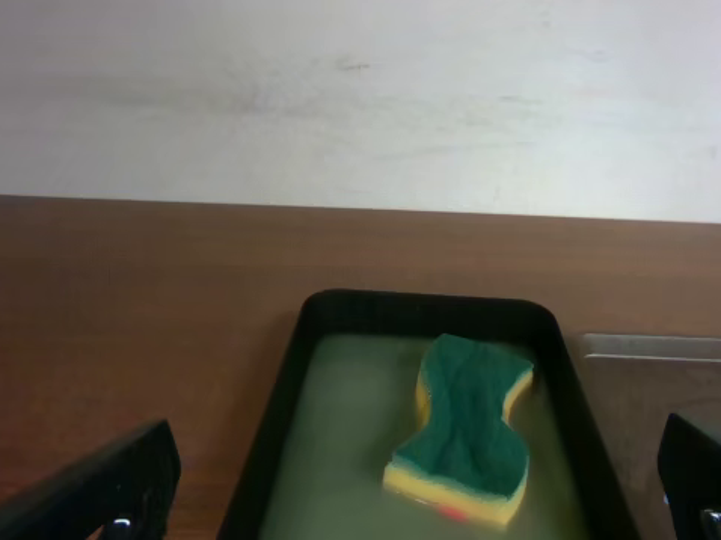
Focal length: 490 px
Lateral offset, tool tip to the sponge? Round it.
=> right: 0.02 metres
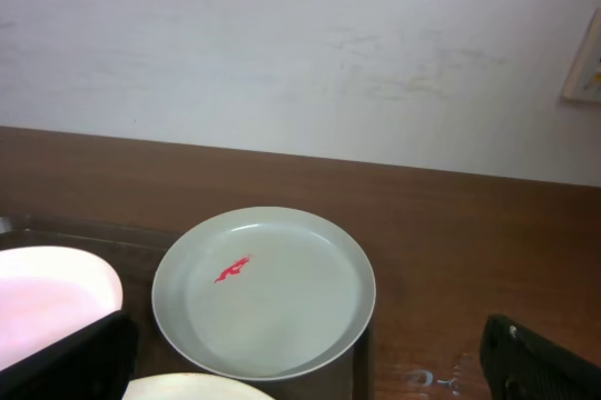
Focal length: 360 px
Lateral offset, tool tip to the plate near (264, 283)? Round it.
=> left: 0.04 metres
